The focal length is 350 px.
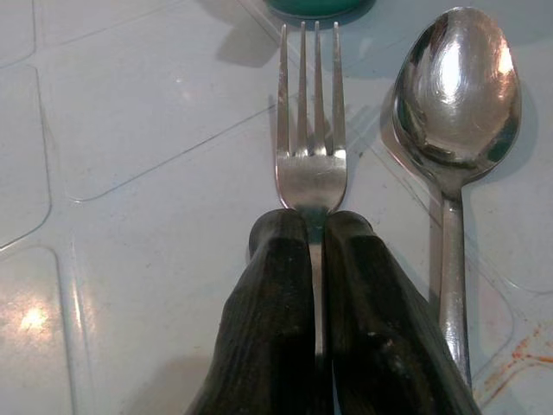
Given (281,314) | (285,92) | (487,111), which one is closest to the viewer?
(281,314)

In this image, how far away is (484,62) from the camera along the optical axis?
0.110 m

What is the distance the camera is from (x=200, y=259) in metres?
0.103

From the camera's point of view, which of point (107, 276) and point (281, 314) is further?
point (107, 276)

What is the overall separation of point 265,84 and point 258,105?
12 millimetres

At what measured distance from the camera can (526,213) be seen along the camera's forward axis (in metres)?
0.106

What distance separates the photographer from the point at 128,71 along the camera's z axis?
15.2 centimetres

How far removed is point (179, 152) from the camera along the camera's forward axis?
4.86 inches

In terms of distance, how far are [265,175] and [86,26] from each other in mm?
133

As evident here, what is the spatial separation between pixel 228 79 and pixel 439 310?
113 mm

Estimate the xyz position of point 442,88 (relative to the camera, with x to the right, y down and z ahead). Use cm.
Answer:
(5.4, -3.6, 11.2)

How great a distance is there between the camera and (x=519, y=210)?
0.106m

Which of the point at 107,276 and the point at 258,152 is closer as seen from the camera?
the point at 107,276

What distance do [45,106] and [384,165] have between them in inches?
5.33

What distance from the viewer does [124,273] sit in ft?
0.333

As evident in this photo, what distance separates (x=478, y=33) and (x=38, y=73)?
0.577 ft

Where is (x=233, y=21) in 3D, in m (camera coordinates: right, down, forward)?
(-0.020, -0.087, 0.169)

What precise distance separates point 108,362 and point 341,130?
3.96 inches

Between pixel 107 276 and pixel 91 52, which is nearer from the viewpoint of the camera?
pixel 107 276

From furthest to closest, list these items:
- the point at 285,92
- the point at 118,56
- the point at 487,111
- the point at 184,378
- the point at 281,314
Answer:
the point at 118,56 > the point at 285,92 > the point at 487,111 > the point at 184,378 > the point at 281,314

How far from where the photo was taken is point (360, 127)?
12.5 cm

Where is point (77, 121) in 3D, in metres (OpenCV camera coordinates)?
(-0.078, -0.031, 0.137)

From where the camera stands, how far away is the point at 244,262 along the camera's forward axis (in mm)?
103
